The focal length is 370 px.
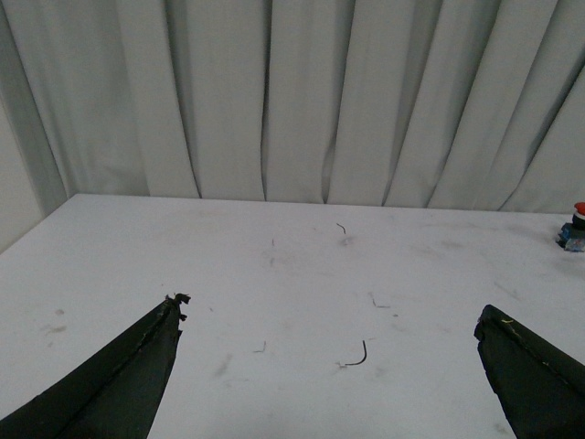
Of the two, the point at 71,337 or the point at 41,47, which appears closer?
the point at 71,337

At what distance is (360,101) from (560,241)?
1.342ft

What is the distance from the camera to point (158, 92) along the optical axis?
558 mm

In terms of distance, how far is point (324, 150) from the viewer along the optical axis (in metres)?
0.617

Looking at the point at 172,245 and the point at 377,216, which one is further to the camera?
the point at 377,216

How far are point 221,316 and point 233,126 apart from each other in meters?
0.315

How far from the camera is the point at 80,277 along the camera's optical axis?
1.601 ft

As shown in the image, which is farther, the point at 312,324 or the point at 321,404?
the point at 312,324

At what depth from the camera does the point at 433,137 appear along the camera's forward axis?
1.963 feet

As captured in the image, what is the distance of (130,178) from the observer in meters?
0.673

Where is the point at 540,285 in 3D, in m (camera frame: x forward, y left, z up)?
(0.513, -0.352, -0.087)

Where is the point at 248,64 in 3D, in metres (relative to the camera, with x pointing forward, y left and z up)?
(0.534, 0.066, 0.235)

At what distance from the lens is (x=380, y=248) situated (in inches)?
22.68

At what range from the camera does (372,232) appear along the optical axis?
0.615 metres

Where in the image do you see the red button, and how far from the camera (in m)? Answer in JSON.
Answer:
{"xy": [580, 208], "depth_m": 0.565}

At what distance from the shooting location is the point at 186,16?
1.651 feet

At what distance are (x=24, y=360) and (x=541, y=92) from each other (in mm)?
753

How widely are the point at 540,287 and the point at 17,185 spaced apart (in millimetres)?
789
